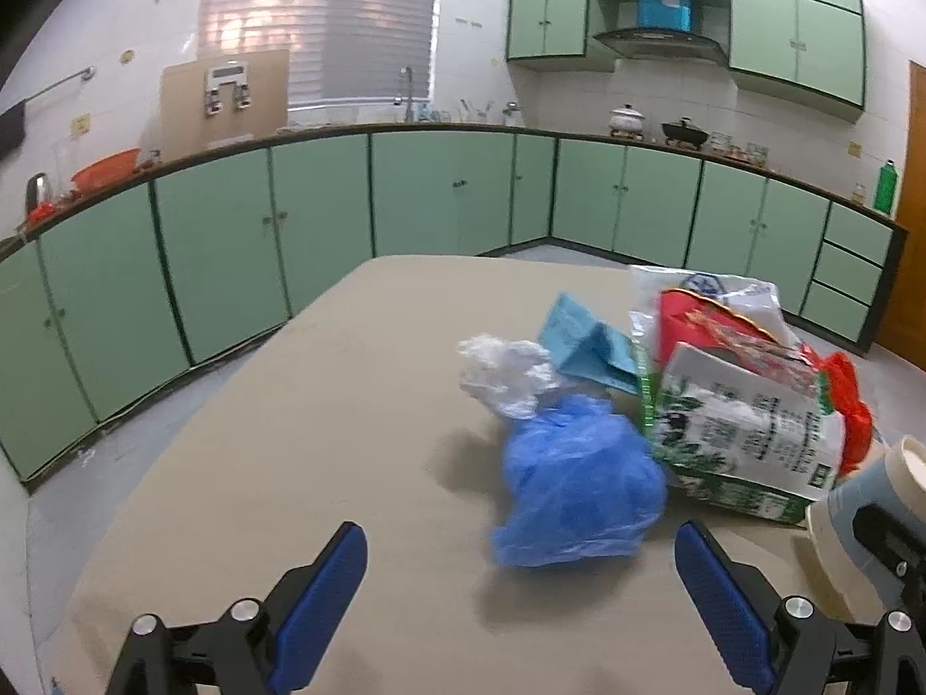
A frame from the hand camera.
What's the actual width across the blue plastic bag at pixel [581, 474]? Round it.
Close to 6 centimeters.
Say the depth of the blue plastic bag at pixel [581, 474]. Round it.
I'd estimate 14 centimeters.
